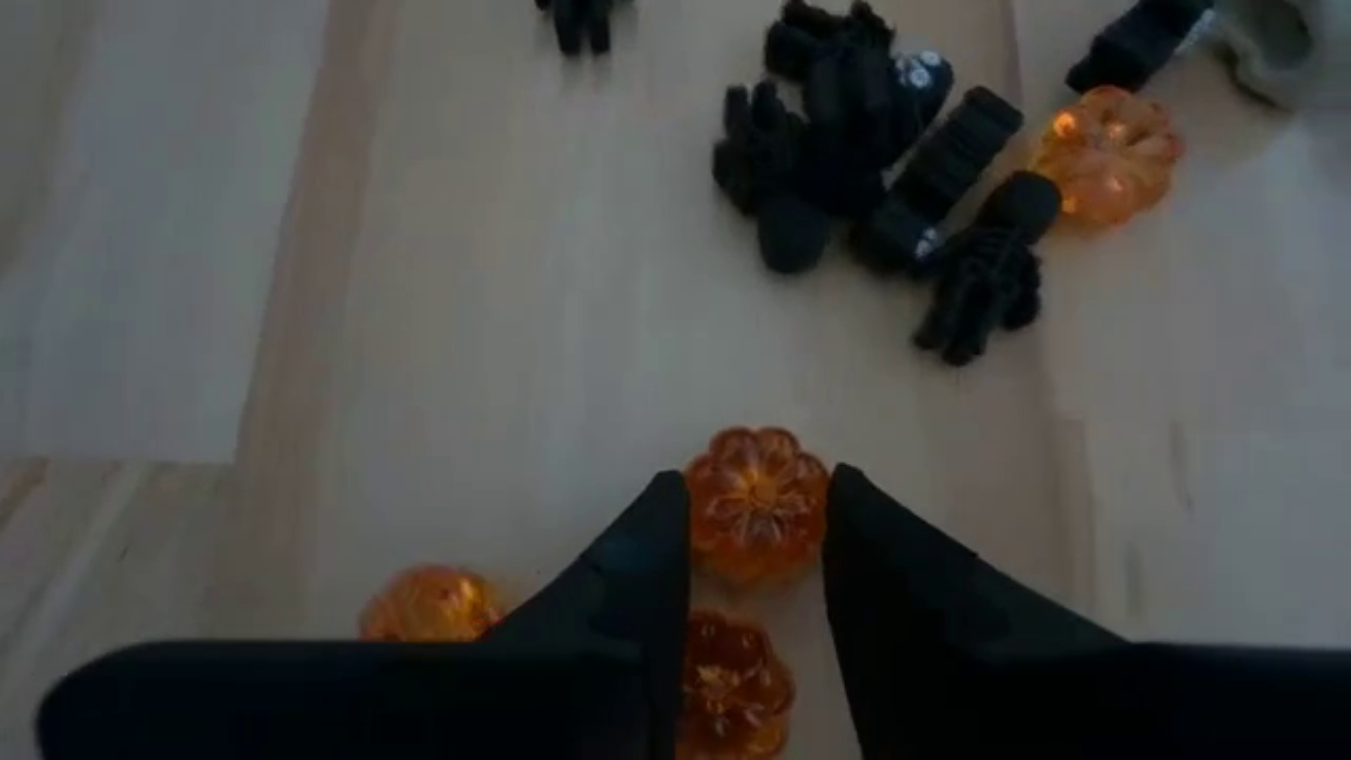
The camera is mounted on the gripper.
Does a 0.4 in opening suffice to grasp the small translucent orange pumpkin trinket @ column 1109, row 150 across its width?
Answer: nope
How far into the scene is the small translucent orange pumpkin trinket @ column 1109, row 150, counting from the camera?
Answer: 4.6 in
